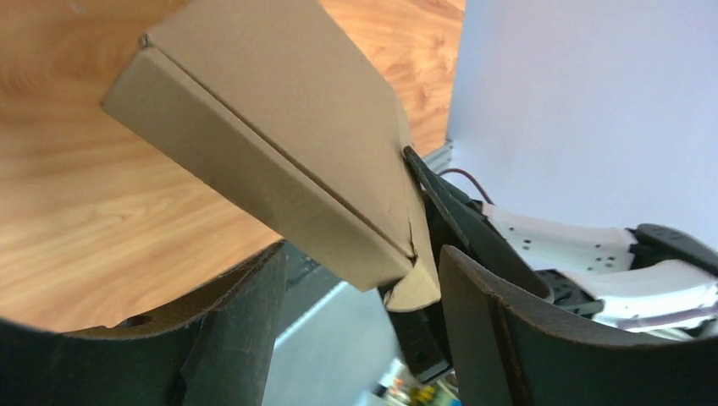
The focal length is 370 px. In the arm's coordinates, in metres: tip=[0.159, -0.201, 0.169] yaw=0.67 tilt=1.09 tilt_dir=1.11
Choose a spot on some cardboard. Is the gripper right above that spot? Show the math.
Cardboard: at (250, 90)
Going straight down, the gripper lands at: (123, 165)
Offset right in the picture ≈ -0.012 m, after correcting for the viewing angle (in raw pixels, the point is right of the landing spot)
Offset up in the picture ≈ 0.061 m
Picture right, in the arm's axes = (cos(yaw), sin(yaw)) = (cos(0.67), sin(0.67)) = (0.784, 0.621)
Picture up, in the arm's axes = (-sin(yaw), cos(yaw)) = (-0.621, 0.784)
Move = offset right * picture right + offset up * picture up = -0.012 * (0.784, 0.621) + 0.061 * (-0.621, 0.784) = (-0.047, 0.040) m
Target = tip + move = (0.159, -0.201) + (-0.047, 0.040) = (0.112, -0.161) m
Distance to move = sqrt((-0.047)^2 + 0.040^2) = 0.062 m
Lined up (within 0.02 m)? 0.062 >= 0.02, so no
